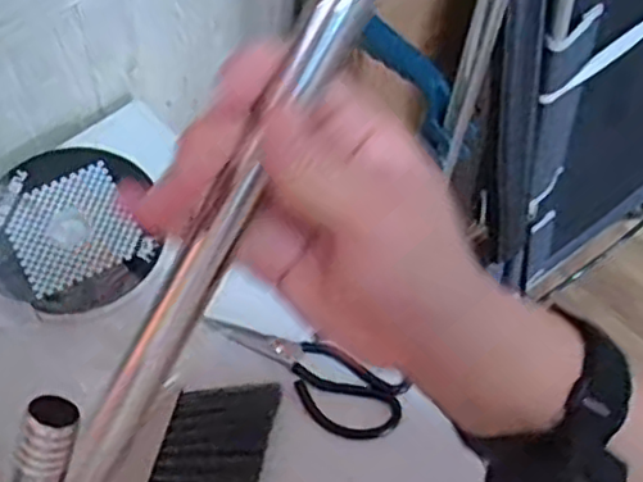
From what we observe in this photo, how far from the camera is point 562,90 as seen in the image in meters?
0.969

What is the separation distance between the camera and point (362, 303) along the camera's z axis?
0.967 ft

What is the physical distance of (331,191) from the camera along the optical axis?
0.897ft

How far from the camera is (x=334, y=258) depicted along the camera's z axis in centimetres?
28.7

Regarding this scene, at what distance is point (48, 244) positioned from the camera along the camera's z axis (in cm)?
73.8

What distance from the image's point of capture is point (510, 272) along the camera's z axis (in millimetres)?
1099

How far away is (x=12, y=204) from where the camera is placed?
0.749 m

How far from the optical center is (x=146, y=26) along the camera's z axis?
0.817 meters

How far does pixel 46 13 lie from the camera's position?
2.313ft
